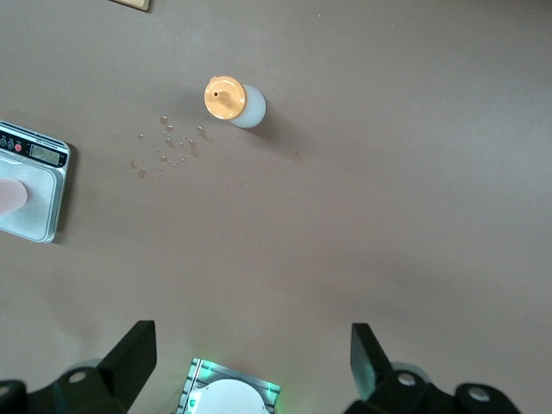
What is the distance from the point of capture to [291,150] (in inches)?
23.25

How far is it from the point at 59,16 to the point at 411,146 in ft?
2.12

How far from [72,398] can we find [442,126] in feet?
2.00

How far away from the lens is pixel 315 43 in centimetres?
54.8

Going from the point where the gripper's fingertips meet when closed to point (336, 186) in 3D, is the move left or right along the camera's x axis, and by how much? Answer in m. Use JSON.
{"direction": "right", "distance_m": 0.116}

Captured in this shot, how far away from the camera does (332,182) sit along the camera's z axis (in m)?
0.60

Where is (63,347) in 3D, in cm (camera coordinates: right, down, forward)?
(-46.7, 30.1, 71.8)

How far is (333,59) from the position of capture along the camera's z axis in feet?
1.81

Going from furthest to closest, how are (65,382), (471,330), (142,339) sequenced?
1. (471,330)
2. (142,339)
3. (65,382)

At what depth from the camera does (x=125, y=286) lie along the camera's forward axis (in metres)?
0.68

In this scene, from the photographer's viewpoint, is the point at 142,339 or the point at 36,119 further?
the point at 36,119

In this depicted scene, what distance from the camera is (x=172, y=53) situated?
0.57 meters

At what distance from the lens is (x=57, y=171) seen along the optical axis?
60.6 centimetres

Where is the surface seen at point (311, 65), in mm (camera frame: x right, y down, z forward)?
(56, -239, 557)

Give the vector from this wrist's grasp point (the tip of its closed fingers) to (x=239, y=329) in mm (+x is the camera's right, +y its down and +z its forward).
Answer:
(-69, 188, 516)

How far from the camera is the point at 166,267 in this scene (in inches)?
25.99

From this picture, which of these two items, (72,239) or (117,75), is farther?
(72,239)

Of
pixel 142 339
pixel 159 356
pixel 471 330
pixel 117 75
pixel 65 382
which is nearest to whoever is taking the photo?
pixel 65 382

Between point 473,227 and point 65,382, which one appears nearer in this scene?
point 65,382

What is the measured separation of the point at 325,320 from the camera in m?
0.66

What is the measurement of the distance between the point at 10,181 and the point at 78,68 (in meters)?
0.23

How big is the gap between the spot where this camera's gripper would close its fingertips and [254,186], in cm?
45.9

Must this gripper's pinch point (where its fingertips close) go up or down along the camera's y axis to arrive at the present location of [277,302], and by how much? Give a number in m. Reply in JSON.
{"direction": "down", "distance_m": 0.126}

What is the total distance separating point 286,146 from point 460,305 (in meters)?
0.45

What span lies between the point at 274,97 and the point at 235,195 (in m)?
0.19

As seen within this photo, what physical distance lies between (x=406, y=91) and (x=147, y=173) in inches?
18.95

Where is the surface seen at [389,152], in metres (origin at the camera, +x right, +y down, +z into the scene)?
(0.193, -0.098, 0.580)
